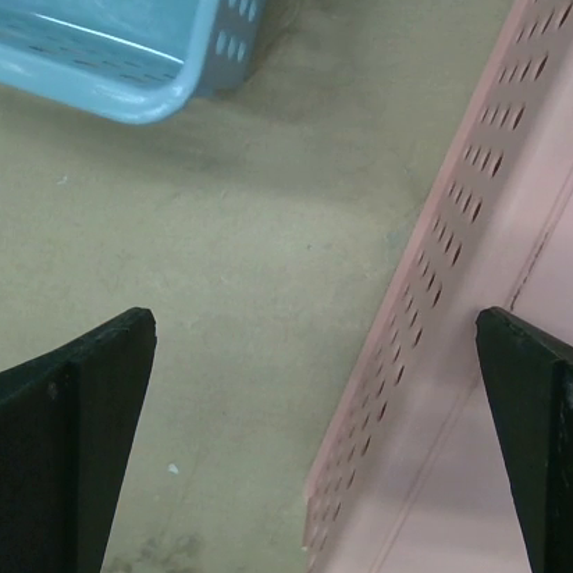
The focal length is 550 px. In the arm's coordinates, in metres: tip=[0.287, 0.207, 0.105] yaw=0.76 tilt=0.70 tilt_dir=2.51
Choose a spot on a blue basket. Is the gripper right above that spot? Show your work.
Blue basket: pixel (113, 18)
Going straight down, the gripper lands at: (348, 254)
Error right in the picture ≈ -0.099 m
Error up in the picture ≈ 0.099 m
Picture right, in the arm's axes = (cos(yaw), sin(yaw)) = (cos(0.76), sin(0.76)) = (0.725, 0.689)
Picture up, in the arm's axes = (-sin(yaw), cos(yaw)) = (-0.689, 0.725)
Move = error right * picture right + error up * picture up = -0.099 * (0.725, 0.689) + 0.099 * (-0.689, 0.725) = (-0.140, 0.004) m
New position = tip + move = (0.287, 0.207) + (-0.140, 0.004) = (0.147, 0.211) m
Length of the move = sqrt((-0.140)^2 + 0.004^2) = 0.140 m
Lined up (within 0.02 m)? 0.140 >= 0.02, so no
